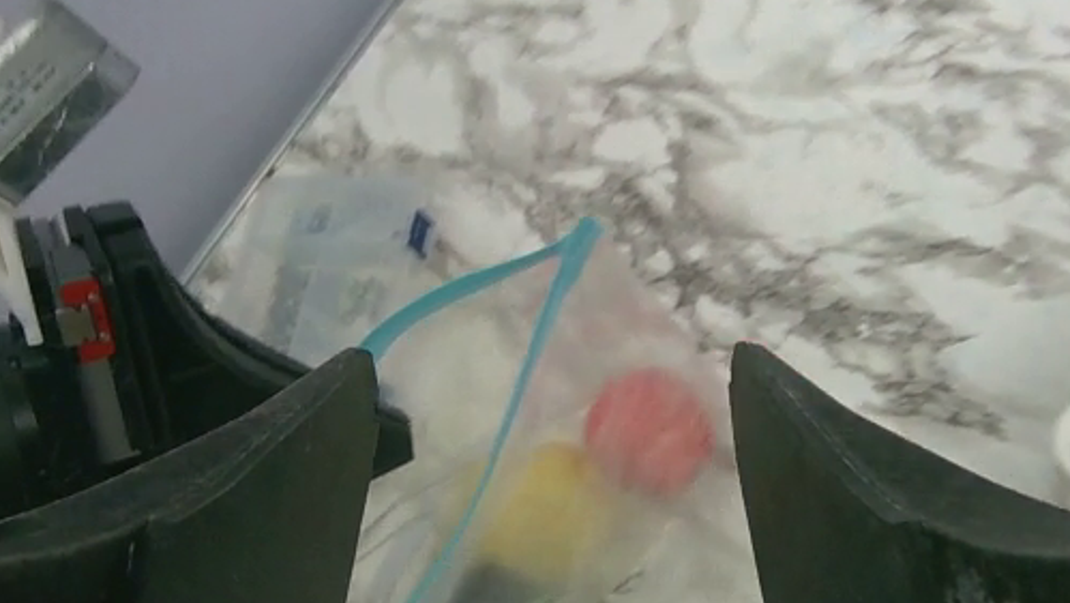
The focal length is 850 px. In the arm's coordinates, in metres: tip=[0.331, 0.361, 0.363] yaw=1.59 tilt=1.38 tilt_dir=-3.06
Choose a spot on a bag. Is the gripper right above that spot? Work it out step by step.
Bag: pixel (562, 402)
Where the gripper would land: (769, 591)
Error right in the picture: about -0.114 m
Error up in the picture: about 0.114 m
Picture right, in the arm's axes = (cos(yaw), sin(yaw)) = (cos(1.59), sin(1.59)) = (-0.019, 1.000)
Picture up, in the arm's axes = (-sin(yaw), cos(yaw)) = (-1.000, -0.019)
Move = error right * picture right + error up * picture up = -0.114 * (-0.019, 1.000) + 0.114 * (-1.000, -0.019) = (-0.112, -0.116) m
Goal = tip + move = (0.331, 0.361) + (-0.112, -0.116) = (0.219, 0.245) m
Distance to move = sqrt((-0.112)^2 + (-0.116)^2) = 0.161 m
Lined up (within 0.02 m)? 0.161 >= 0.02, so no
